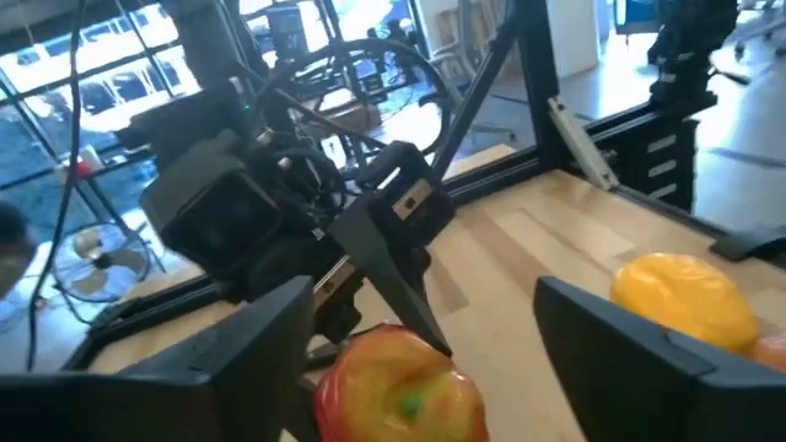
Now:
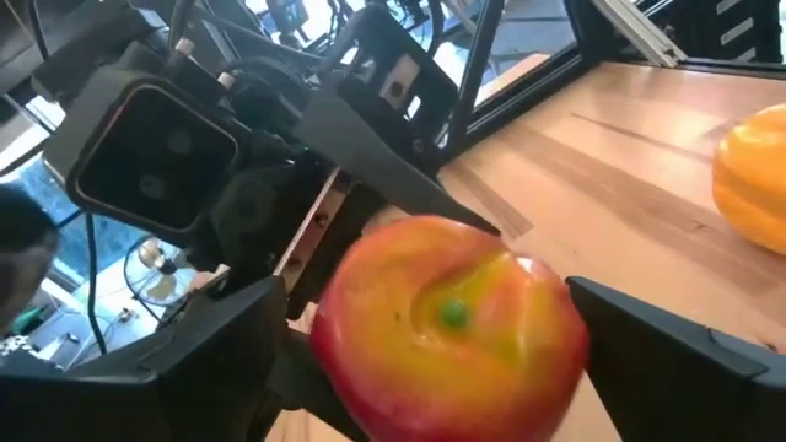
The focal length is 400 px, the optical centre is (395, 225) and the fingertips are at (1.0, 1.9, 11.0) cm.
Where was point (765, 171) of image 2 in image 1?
[640, 304]
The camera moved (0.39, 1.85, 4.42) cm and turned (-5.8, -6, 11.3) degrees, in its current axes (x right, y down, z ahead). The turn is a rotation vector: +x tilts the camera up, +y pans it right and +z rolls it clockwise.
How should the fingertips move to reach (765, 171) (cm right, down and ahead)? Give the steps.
Same point in image 1: (640, 304)
Lens distortion: small
Without the rotation = (640, 304) rotated by (5.8, 6, -11.3) degrees = (707, 210)
Shift in x = 707 − 765 = -58 px
Pixels from centre = 707 − 395 = 312 px
Depth = (focal length × move right − pixels from centre × move ahead) ÷ shift = (400 × 0.39 − 312 × 4.42) ÷ (-58) = (156 − 1379.04) ÷ (-58) = -1223.04 ÷ (-58) = 21.1 cm
Right of the camera ≈ 19.8 cm
Down from the camera ≈ -2.9 cm
Offset = (right, down, depth) − fingertips = (19.8, -2.9, 21.1) − (1.0, 1.9, 11.0) = (18.8, -4.8, 10.1) cm
Would closing now pinch that exact spot? no
